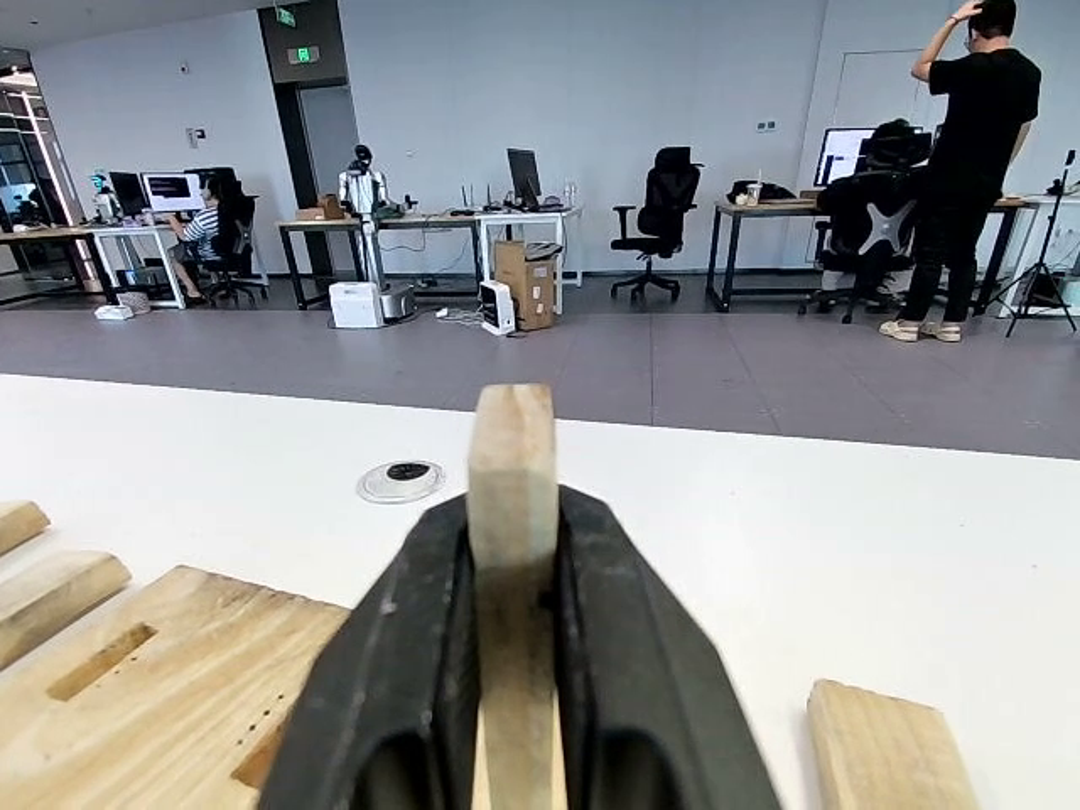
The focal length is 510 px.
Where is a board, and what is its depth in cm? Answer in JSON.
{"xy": [886, 750], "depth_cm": 17.0}
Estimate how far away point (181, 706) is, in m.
0.19
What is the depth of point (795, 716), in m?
0.21
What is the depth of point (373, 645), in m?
0.06
